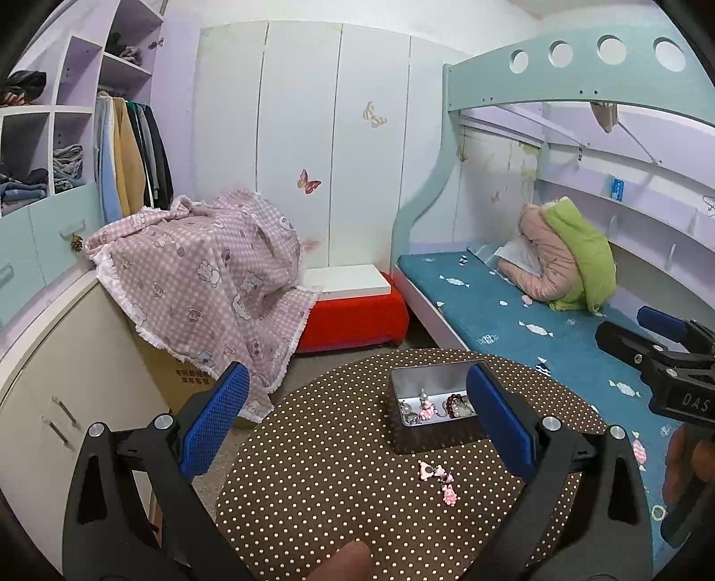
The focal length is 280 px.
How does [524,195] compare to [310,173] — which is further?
[524,195]

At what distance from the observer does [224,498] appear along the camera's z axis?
21.2 centimetres

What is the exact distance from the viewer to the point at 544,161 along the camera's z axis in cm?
153.4

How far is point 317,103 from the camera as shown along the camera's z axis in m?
1.167

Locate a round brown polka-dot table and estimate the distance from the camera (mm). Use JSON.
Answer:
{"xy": [322, 487], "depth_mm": 247}

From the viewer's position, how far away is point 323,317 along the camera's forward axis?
1314 millimetres

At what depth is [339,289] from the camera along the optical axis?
135.2cm

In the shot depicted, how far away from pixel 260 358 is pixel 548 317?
1253 mm

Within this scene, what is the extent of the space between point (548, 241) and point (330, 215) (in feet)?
3.881

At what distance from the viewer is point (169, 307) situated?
68.5 centimetres

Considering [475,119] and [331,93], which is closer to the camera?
[331,93]

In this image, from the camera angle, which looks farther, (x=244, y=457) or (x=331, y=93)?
(x=331, y=93)

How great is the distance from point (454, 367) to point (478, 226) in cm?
160.6

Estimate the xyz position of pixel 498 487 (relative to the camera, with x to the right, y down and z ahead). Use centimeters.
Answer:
(16.9, 23.9, 23.0)

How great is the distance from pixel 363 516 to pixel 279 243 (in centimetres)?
107.0

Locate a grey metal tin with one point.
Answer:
[405, 418]

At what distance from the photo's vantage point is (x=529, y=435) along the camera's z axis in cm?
6.1

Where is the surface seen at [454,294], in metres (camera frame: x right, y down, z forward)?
(0.462, 0.030, 1.256)

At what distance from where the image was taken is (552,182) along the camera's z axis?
4.784ft
